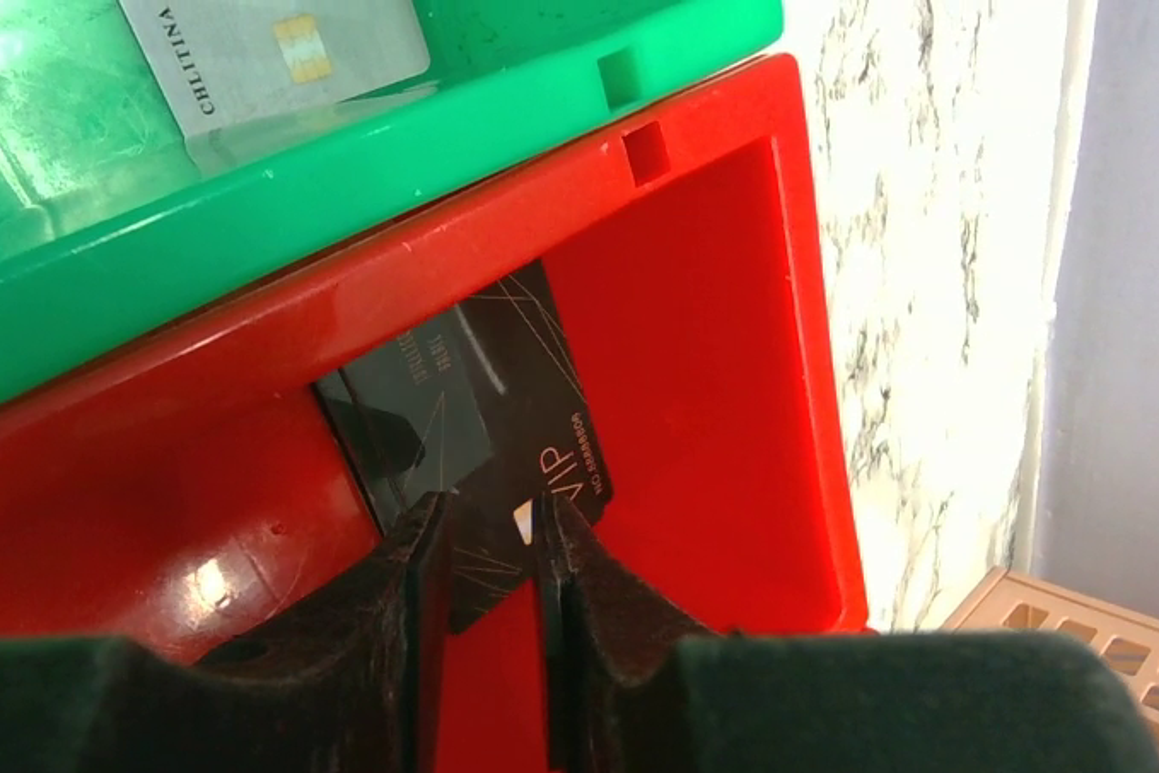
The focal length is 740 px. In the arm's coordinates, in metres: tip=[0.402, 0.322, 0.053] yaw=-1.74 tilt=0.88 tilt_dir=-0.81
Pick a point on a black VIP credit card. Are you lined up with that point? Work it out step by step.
Black VIP credit card: pixel (460, 405)
Where the gripper would land, going straight down: (428, 474)
Gap right in the picture ~ 0.007 m
Gap up in the picture ~ 0.015 m
Picture right, in the arm's axes = (cos(yaw), sin(yaw)) = (cos(-1.74), sin(-1.74)) = (-0.168, -0.986)
Picture up, in the arm's axes = (-sin(yaw), cos(yaw)) = (0.986, -0.168)
Move = gap right * picture right + gap up * picture up = 0.007 * (-0.168, -0.986) + 0.015 * (0.986, -0.168) = (0.014, -0.009) m
Goal = tip + move = (0.402, 0.322) + (0.014, -0.009) = (0.416, 0.313) m
Length of the move = sqrt(0.014**2 + (-0.009)**2) = 0.017 m
Lined up (within 0.02 m)? 0.017 < 0.02, so yes
